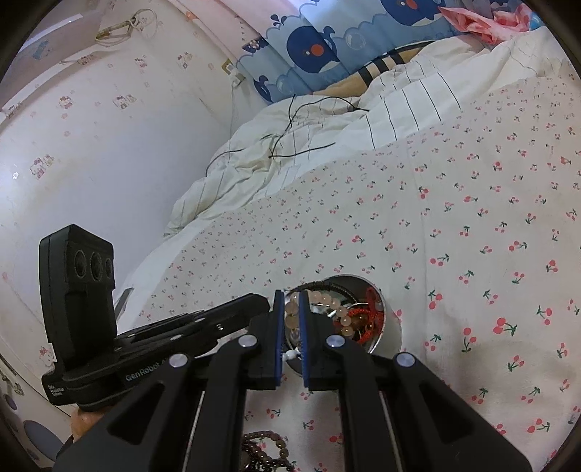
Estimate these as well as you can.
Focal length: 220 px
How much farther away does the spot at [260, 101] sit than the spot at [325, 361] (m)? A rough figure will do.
0.85 metres more distance.
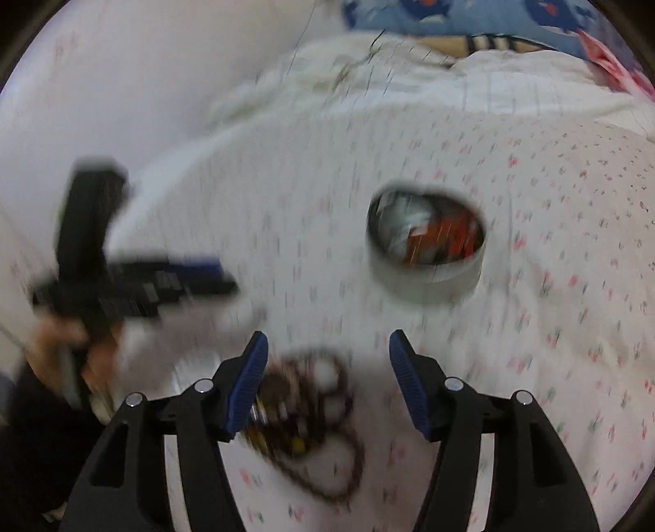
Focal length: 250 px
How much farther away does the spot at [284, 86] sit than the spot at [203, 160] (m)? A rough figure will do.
0.14 metres more distance.
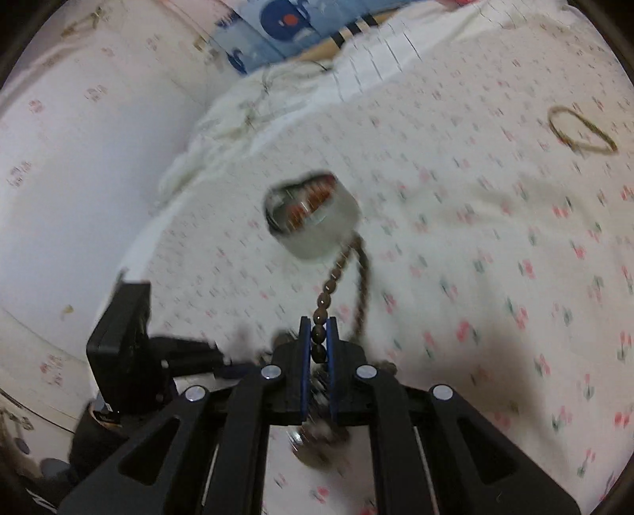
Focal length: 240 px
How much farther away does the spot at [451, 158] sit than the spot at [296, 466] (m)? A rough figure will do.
0.05 metres more distance.
